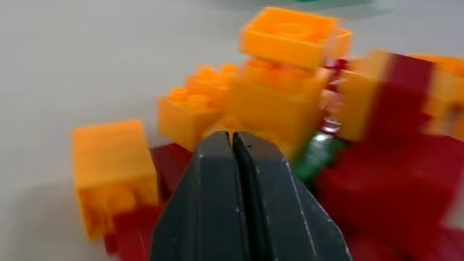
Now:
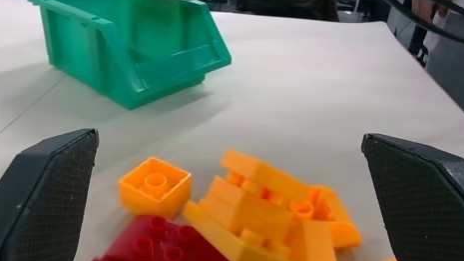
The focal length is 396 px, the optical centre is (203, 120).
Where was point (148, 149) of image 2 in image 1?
hidden
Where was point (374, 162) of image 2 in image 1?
on the gripper
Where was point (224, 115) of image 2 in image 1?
[385, 16]
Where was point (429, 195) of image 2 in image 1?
on the gripper
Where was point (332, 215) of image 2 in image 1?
out of view
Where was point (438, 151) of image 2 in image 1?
on the gripper
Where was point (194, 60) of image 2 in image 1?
out of view
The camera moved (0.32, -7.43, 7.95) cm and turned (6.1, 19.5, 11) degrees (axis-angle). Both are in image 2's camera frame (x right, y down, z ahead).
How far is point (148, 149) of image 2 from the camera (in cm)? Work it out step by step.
Match in image 1: hidden, so can't triangulate
Depth ≈ 30.1 cm
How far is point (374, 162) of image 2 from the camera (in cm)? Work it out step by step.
Match in image 1: it moves with the camera, so can't triangulate
Depth ≈ 9.8 cm
